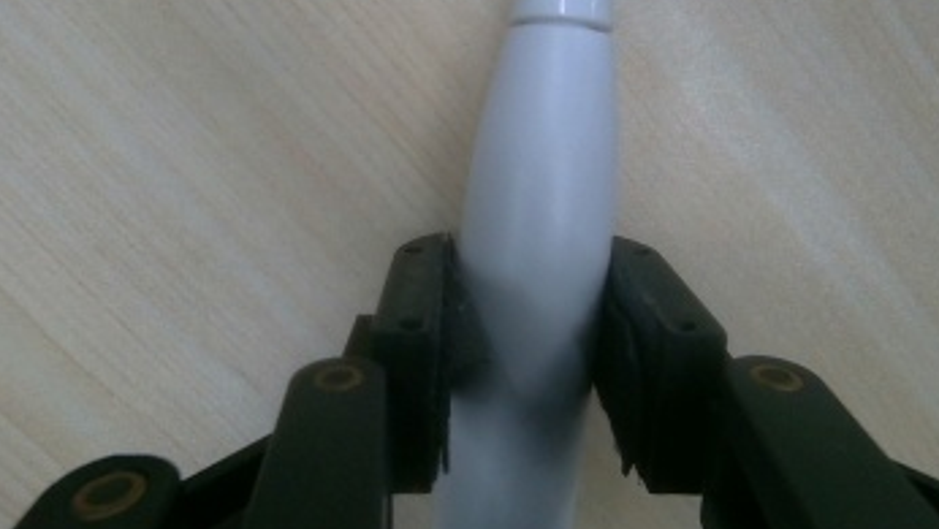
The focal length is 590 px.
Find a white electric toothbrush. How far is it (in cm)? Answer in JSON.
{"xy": [541, 229], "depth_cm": 8.2}
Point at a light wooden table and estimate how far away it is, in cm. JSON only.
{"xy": [137, 120], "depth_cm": 10.7}
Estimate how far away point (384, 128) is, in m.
0.107
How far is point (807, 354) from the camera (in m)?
0.117
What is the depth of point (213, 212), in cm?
11.1
